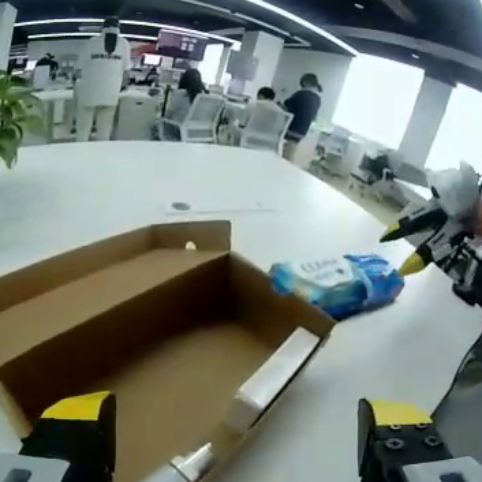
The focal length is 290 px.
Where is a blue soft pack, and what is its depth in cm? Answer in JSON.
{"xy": [347, 286], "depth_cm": 40.4}
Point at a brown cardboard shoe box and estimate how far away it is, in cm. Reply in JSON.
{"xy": [150, 320], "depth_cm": 29.6}
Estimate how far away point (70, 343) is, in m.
0.215
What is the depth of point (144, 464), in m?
0.213
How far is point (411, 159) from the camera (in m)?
4.060
